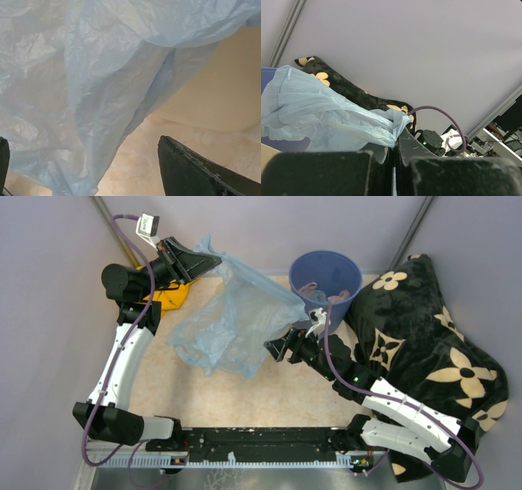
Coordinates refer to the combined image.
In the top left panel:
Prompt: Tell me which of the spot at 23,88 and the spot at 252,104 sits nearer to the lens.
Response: the spot at 23,88

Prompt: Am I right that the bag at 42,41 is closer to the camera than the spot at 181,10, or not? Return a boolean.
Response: false

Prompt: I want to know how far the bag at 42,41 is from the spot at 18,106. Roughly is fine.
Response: about 6 centimetres

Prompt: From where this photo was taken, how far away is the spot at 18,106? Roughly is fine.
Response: about 22 centimetres

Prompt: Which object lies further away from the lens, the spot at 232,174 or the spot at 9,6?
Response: the spot at 9,6

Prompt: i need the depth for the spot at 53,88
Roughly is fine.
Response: about 21 centimetres

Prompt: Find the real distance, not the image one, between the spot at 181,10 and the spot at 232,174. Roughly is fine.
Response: about 6 centimetres

